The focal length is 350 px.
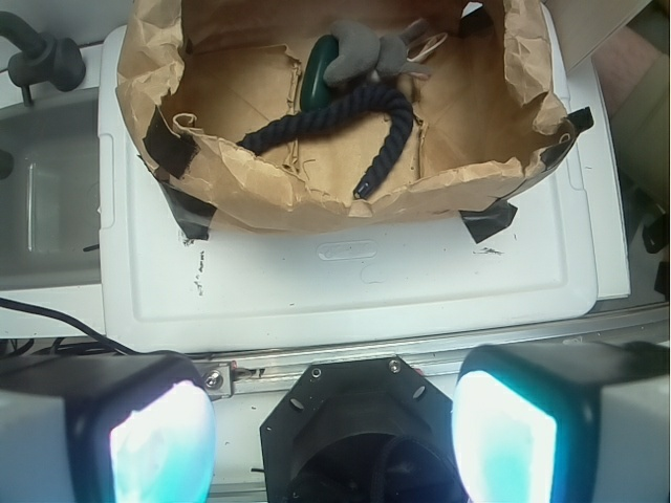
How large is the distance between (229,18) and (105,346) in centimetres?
28.5

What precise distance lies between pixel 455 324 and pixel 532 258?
8.4 cm

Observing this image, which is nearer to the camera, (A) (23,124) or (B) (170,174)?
(B) (170,174)

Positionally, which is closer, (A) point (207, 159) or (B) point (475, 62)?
(A) point (207, 159)

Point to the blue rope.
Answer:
(347, 115)

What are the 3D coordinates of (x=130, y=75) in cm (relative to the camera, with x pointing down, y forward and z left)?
(-9.9, 18.1, 10.3)

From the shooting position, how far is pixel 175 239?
28.3cm

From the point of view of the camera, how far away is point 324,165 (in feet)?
0.932

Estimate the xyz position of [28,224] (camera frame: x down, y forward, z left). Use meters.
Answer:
(-0.029, 0.295, 0.263)

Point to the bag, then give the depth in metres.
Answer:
(314, 195), 0.147 metres

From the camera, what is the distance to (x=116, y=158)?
0.942 ft

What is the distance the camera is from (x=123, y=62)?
0.183 metres

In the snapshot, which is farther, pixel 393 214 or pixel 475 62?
pixel 475 62

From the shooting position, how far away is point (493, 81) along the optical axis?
0.269 meters

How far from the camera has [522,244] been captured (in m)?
0.279

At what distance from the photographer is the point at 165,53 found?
0.593 ft

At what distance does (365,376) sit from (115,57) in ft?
1.147

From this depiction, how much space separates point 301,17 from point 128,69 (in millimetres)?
164

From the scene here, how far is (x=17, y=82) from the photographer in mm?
272
